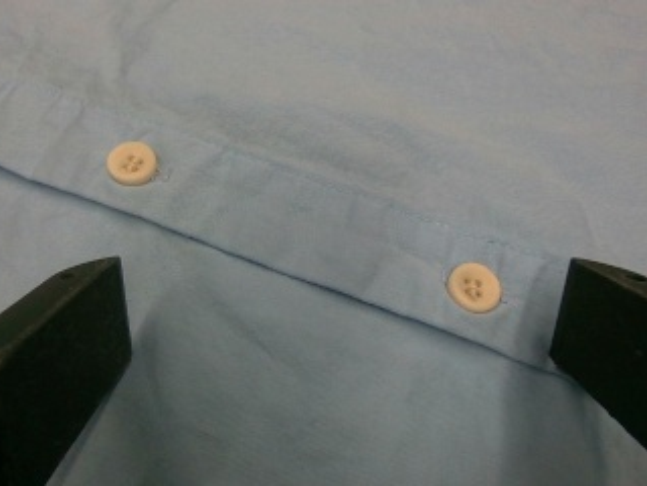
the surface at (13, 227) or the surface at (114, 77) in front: The surface at (13, 227).
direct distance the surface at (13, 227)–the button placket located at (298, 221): 0.064 m.
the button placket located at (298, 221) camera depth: 0.098 m.
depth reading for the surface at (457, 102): 0.137 m.
